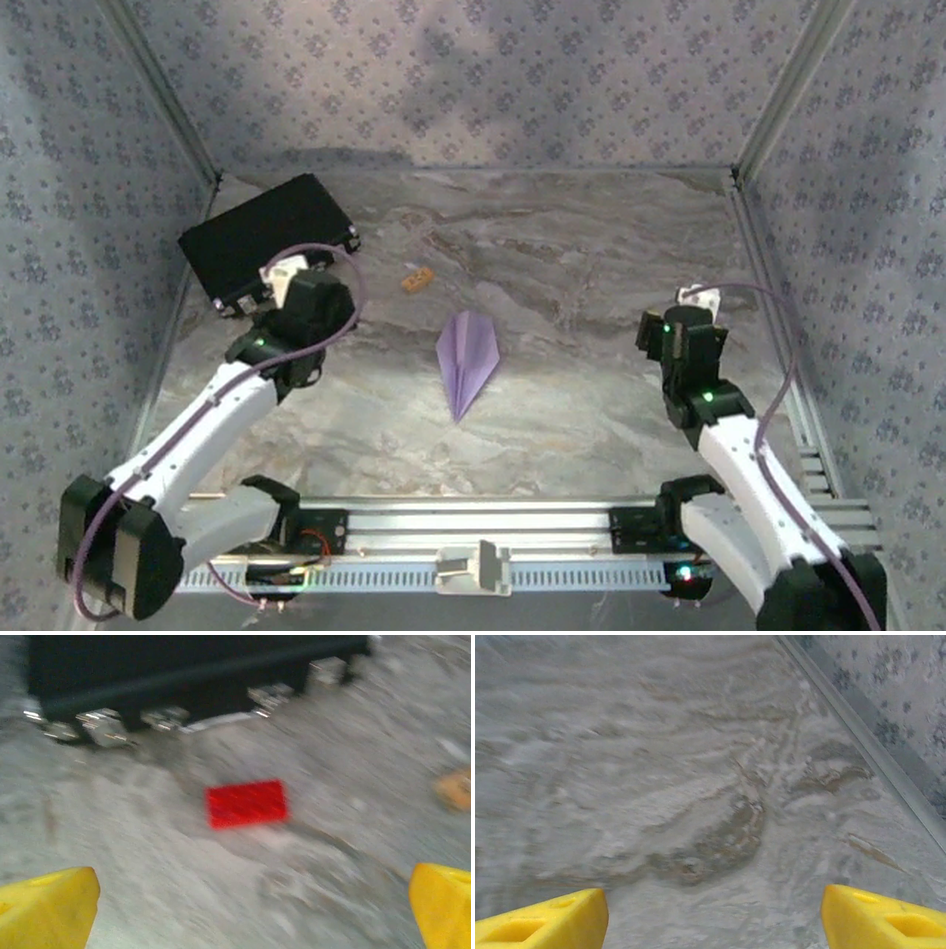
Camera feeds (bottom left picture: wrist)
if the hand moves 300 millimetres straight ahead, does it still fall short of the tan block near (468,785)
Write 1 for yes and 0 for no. 0
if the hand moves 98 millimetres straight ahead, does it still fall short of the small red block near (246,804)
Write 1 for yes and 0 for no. 1
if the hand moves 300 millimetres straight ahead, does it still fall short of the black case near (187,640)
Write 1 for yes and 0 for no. 0
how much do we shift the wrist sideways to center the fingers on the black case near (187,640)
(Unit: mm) 52 millimetres to the left
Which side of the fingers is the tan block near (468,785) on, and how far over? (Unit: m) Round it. 0.19 metres to the right
